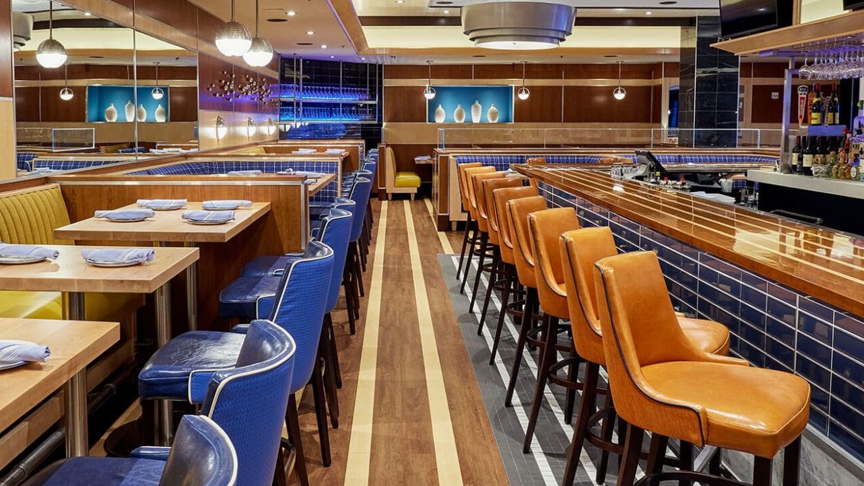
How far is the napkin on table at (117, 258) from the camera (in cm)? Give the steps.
Endpoints: (81, 256), (154, 257)
Actual span ~ 26.8 cm
Apparent span = sqrt((154 - 81)**2 + (257 - 256)**2) = 73 px
Focal length ~ 740 px
Distance = focal length * actual span / apparent span = 740 * 26.8 / 73 = 271.7 cm
